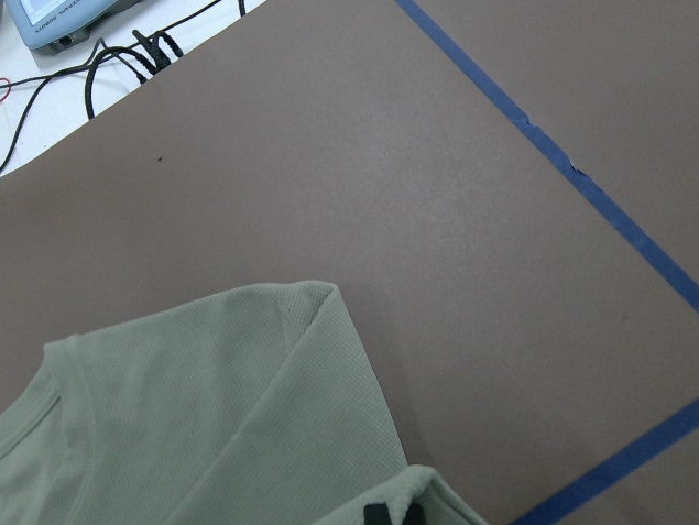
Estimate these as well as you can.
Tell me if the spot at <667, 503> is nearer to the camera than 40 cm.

yes

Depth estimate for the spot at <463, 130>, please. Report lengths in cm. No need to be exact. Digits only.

32

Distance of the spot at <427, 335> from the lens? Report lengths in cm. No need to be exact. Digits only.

28

